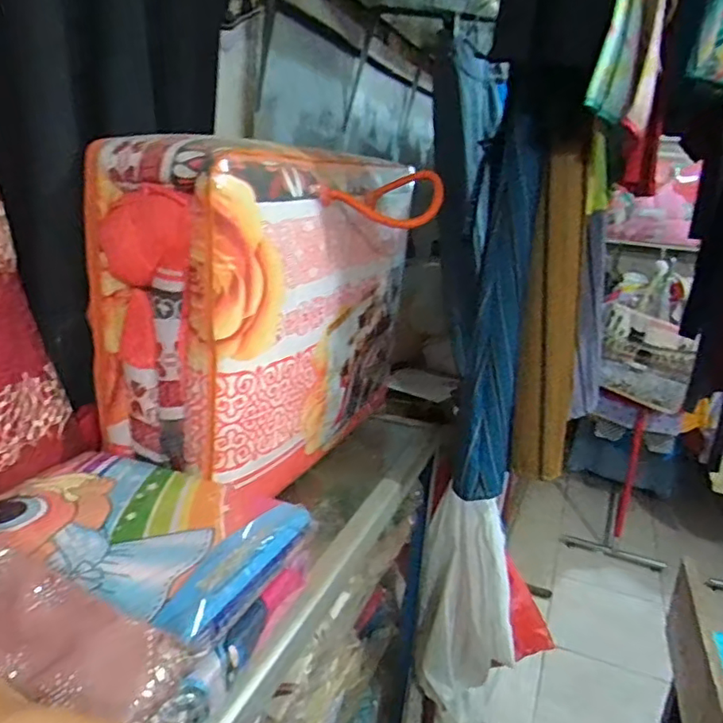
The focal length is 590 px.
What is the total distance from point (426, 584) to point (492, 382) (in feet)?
1.77

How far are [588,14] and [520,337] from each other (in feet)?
1.21

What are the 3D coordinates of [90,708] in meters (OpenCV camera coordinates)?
(-0.158, 0.203, 0.342)

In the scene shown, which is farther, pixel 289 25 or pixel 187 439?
pixel 289 25

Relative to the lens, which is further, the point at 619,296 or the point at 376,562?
the point at 619,296

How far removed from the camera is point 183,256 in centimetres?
58.1

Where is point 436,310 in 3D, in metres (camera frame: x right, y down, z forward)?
(0.165, -0.112, 1.285)

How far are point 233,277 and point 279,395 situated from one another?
16.0cm

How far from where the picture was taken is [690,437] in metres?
2.29

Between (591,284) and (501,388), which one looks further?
(591,284)

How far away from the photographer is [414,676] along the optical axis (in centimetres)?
118.7

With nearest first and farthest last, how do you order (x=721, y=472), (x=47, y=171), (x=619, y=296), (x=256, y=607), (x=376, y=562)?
(x=256, y=607)
(x=47, y=171)
(x=376, y=562)
(x=619, y=296)
(x=721, y=472)

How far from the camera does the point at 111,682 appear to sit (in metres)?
0.36

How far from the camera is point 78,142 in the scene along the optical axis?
0.61 m

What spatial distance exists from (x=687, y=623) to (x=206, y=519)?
0.97 metres

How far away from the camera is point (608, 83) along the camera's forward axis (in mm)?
593

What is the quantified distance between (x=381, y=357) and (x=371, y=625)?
0.52 meters

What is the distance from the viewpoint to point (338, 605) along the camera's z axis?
0.82m

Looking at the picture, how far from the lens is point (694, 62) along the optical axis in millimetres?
601

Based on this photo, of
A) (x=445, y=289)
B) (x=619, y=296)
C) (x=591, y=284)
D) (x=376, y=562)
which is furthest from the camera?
(x=619, y=296)

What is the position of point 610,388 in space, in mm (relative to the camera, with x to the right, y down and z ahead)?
(943, 104, 2216)

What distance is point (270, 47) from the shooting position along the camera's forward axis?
1.10m

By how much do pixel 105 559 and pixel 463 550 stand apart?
2.455 feet
